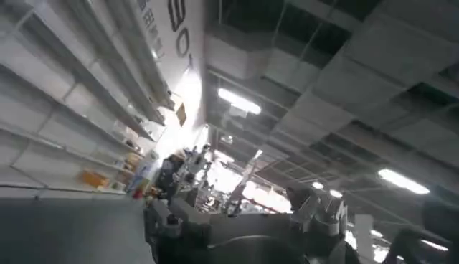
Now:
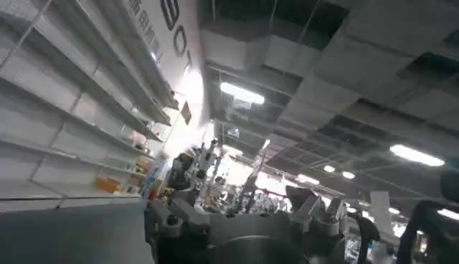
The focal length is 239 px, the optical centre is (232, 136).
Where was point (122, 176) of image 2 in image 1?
[109, 172]
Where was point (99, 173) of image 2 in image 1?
[85, 166]
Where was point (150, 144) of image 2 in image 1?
[142, 142]
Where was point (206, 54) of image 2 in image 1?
[207, 59]
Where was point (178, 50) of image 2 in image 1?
[180, 51]
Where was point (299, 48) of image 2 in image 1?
[299, 64]
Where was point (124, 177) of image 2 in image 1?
[111, 173]
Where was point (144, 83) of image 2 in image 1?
[142, 81]
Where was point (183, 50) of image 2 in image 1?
[185, 52]
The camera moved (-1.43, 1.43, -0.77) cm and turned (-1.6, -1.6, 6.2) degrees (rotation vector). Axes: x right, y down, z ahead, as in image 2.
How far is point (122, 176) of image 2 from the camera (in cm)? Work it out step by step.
Same point in image 1: (109, 172)
Lens distortion: small
Without the rotation = (109, 172) rotated by (1.6, 1.6, -6.2) degrees = (122, 177)
Disparity in y = 177 - 176 = 1 px, too small to triangulate
Depth ~ 371.3 cm
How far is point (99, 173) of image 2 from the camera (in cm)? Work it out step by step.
Same point in image 1: (85, 166)
Lens distortion: small
Without the rotation = (85, 166) rotated by (1.6, 1.6, -6.2) degrees = (98, 174)
Disparity in x = 98 - 99 = -1 px, too small to triangulate
Depth ~ 306.6 cm
